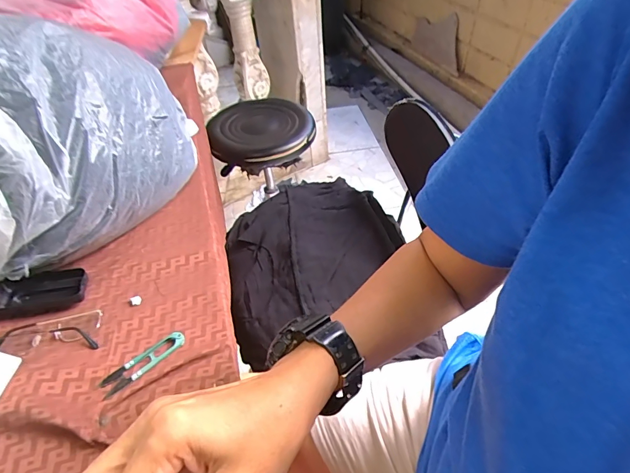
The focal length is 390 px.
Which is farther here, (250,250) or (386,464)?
(250,250)

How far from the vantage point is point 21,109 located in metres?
0.423

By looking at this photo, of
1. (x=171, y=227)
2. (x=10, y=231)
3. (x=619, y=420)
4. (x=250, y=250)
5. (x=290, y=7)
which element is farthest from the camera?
(x=290, y=7)

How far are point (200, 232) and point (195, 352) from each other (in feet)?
0.683

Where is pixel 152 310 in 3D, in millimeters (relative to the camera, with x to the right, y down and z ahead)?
(-210, 96, 505)

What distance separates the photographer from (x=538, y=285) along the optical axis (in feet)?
0.733

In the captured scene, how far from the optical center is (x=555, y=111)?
0.672 ft

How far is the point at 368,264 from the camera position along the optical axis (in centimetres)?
66.7

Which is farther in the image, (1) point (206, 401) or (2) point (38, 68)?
(2) point (38, 68)

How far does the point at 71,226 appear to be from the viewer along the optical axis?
1.553ft

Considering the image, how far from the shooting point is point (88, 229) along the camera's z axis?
500 millimetres

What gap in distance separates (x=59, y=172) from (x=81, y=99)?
3.83 inches

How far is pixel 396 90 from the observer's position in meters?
2.207

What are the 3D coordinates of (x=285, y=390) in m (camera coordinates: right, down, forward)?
(-0.017, 0.092, 0.232)

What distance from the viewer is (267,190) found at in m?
1.275

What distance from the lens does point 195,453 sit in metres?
0.198

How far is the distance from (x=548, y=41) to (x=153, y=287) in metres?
0.507

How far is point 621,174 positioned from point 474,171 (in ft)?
0.308

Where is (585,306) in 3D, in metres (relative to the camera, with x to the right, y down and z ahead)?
(0.146, 0.038, 0.210)

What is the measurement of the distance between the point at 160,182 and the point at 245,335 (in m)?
0.278

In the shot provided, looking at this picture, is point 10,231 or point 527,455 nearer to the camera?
point 527,455

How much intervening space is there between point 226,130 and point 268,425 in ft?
3.320

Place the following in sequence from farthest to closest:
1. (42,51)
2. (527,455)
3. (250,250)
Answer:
(250,250) > (42,51) > (527,455)
